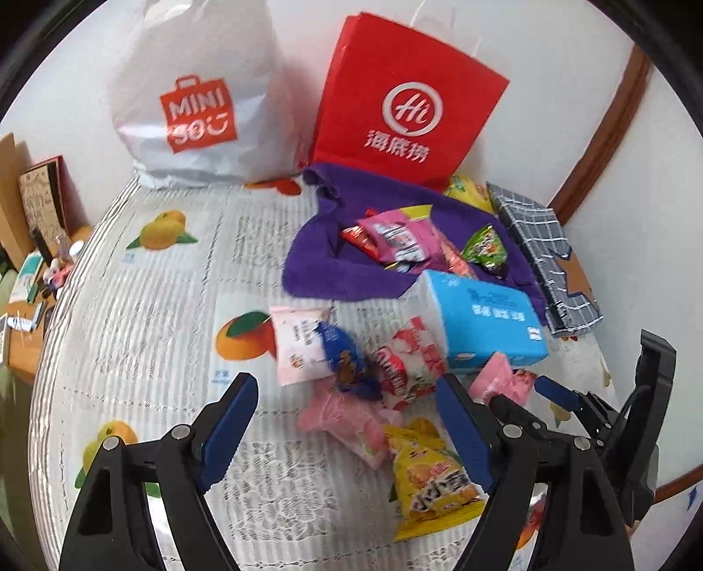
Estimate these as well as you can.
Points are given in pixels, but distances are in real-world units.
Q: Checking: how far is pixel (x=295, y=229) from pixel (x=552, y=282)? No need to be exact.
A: Approx. 40 centimetres.
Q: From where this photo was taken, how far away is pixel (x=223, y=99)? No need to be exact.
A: Approx. 21 centimetres.
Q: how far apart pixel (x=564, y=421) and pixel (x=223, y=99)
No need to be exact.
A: Approx. 57 centimetres.
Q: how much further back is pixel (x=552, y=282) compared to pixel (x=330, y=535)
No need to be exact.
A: Approx. 21 centimetres.
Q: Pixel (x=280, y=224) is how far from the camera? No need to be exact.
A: Approx. 30 centimetres.
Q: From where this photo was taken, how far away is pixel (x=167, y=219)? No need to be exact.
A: Approx. 26 centimetres.
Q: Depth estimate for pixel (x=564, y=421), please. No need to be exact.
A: Approx. 25 centimetres.
